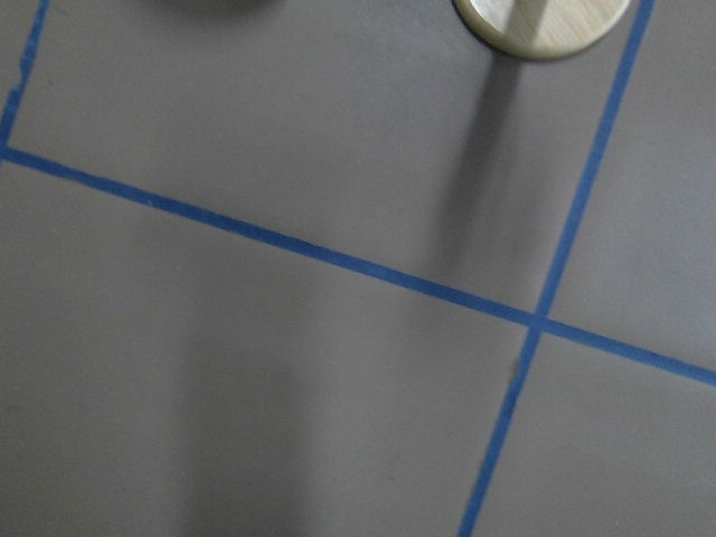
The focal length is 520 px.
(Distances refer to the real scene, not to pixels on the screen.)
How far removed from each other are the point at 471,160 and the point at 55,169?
291 millimetres

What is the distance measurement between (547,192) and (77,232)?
1.085 ft

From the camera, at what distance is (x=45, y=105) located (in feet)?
1.177

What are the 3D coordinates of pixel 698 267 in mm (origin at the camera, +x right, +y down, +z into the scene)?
(242, 1, 368)

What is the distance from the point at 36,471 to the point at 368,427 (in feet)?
0.777

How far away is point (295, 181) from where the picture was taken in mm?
363

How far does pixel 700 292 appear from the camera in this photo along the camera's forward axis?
36.8 centimetres

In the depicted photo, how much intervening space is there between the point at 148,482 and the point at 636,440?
13.75 inches

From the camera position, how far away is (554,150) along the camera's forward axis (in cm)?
36.4

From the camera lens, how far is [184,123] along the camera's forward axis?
36.0 cm

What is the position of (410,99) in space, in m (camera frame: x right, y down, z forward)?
(0.035, -0.117, 0.362)

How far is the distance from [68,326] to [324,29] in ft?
0.899

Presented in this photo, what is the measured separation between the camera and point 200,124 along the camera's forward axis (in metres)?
0.361

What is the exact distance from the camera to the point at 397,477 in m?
0.369

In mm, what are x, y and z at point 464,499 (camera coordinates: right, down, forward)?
(75, 167, 370)

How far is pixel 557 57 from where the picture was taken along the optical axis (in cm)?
36.2

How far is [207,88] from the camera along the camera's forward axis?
1.181ft

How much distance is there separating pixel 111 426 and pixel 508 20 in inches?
15.59
